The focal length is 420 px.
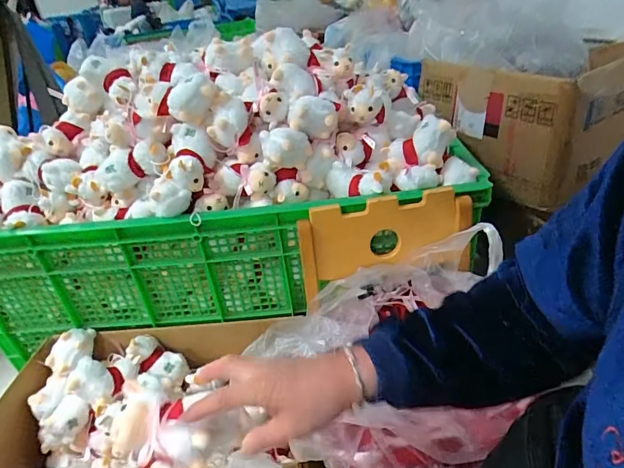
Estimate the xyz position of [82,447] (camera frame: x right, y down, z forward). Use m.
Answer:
(-0.410, 0.382, 0.755)

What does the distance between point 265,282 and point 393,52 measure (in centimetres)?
110.5

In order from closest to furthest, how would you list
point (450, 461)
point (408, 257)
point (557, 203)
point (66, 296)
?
point (450, 461) < point (408, 257) < point (66, 296) < point (557, 203)

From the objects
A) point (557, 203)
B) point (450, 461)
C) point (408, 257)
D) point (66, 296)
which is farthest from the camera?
point (557, 203)

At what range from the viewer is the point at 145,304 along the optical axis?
0.83 meters

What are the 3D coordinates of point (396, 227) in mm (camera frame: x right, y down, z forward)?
(137, -11, 691)

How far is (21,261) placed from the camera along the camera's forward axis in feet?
2.49

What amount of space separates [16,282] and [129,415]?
0.54 meters

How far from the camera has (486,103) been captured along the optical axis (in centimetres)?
102.2

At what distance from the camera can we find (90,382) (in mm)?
718

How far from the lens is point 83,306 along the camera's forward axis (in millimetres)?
822

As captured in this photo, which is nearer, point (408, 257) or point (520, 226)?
point (408, 257)

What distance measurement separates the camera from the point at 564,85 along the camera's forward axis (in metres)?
0.85

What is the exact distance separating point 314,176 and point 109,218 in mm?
363

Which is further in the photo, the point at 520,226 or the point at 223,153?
the point at 520,226

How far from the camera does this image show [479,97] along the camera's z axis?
1017mm

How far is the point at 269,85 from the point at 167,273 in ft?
1.27

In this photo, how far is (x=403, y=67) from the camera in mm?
1495

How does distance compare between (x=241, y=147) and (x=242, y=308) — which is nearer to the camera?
(x=241, y=147)

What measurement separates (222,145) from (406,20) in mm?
1490

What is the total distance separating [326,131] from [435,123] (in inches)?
7.31

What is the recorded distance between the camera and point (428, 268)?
27.07 inches

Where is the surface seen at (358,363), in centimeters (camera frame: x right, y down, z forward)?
(4.2, 11.8, 38.7)
